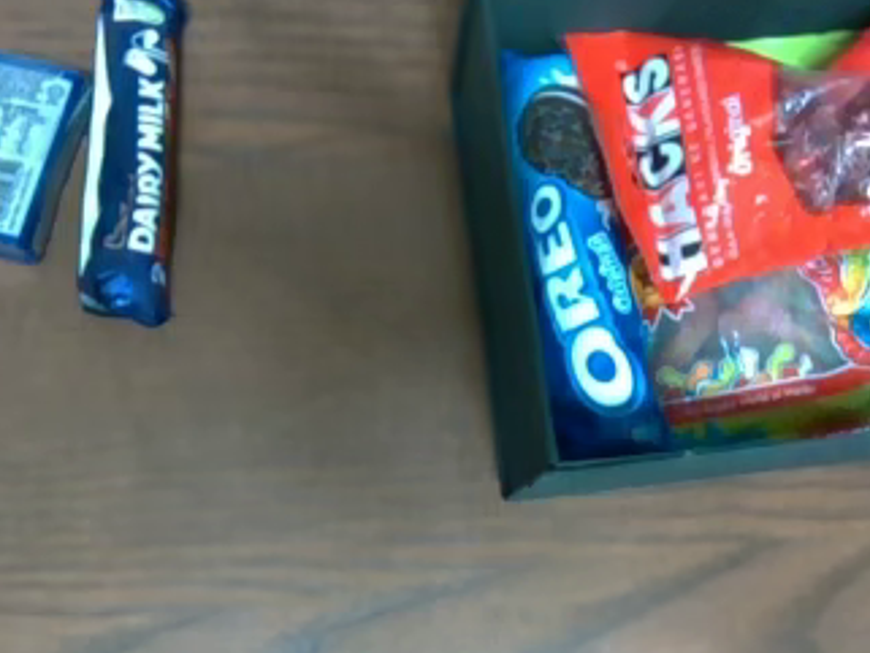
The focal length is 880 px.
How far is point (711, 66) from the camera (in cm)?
32.5
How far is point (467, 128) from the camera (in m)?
0.355
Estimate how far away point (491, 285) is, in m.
0.334
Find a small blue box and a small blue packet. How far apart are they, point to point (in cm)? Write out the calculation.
Small blue box: pixel (12, 158), depth ≈ 33.7 cm
Small blue packet: pixel (131, 153), depth ≈ 33.8 cm
Difference in the image plane ≈ 4.6 cm
Depth difference = 33.8 - 33.7 = 0.1 cm
Distance = sqrt(difference in the image plane^2 + depth difference^2) = sqrt(4.6^2 + 0.1^2) = 4.6 cm
